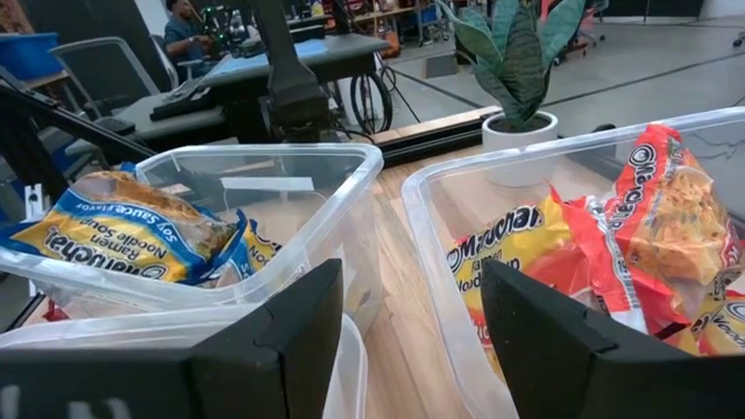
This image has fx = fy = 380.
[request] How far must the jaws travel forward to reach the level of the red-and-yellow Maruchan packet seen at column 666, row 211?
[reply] Around 10 centimetres forward.
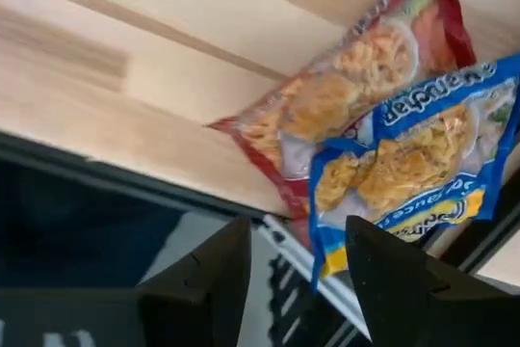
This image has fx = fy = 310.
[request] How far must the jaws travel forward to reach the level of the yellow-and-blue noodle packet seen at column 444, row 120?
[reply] Around 7 centimetres forward.
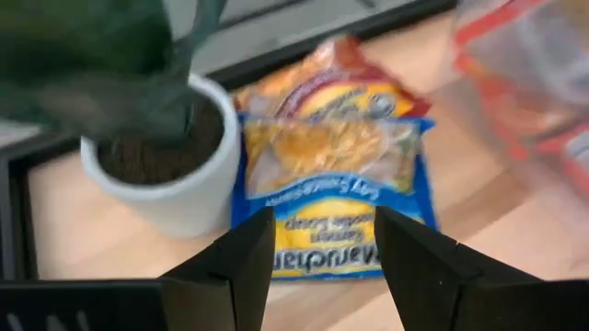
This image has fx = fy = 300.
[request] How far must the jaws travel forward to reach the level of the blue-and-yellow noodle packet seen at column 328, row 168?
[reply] Around 10 centimetres forward.
